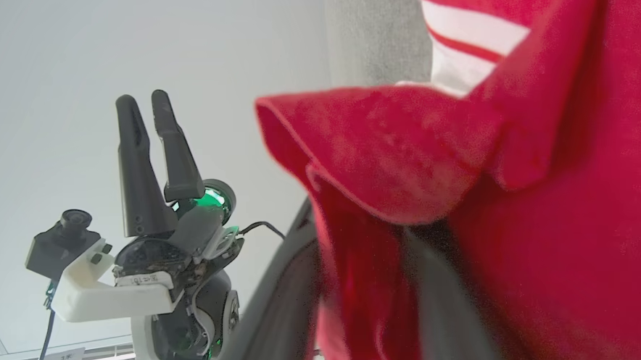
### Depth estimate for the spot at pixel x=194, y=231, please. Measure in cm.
It's roughly 26cm from the lens.

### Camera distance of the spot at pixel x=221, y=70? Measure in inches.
I'd say 26in.

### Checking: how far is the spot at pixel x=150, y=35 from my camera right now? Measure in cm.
Roughly 65cm from the viewpoint.

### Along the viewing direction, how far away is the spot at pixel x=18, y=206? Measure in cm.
It's roughly 75cm from the lens.

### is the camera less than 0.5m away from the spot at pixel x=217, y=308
yes

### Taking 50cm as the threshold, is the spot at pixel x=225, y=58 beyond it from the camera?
yes

